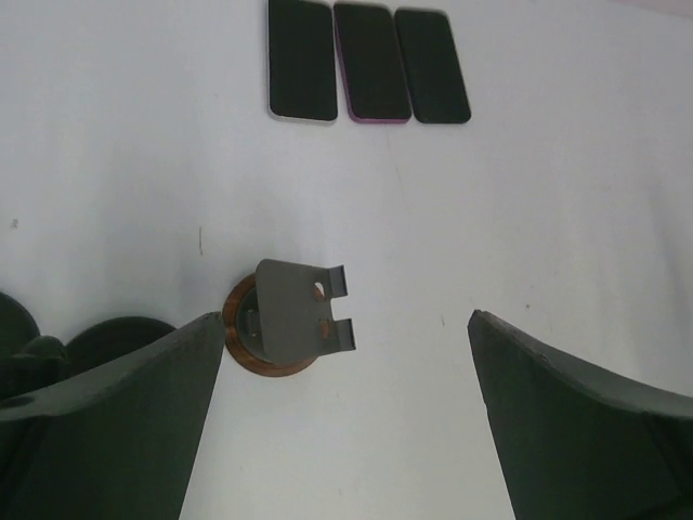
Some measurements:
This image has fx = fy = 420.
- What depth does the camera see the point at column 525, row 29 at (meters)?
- About 0.556m from the camera.
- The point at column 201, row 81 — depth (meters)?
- 0.400m.
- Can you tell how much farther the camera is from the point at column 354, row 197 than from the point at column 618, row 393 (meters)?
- Around 0.345m, I think.
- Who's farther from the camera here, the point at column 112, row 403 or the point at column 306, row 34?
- It would be the point at column 306, row 34.
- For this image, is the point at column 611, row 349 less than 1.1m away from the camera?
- Yes
